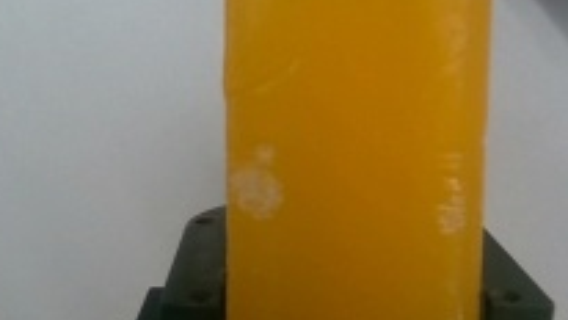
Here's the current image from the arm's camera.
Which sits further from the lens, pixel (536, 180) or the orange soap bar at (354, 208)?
pixel (536, 180)
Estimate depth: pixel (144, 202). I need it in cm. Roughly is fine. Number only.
20
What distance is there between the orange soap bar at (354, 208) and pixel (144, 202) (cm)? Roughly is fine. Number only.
14
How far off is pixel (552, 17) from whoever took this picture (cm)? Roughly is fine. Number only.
21
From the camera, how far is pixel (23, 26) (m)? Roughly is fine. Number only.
0.22
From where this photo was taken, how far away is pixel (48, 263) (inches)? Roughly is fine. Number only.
8
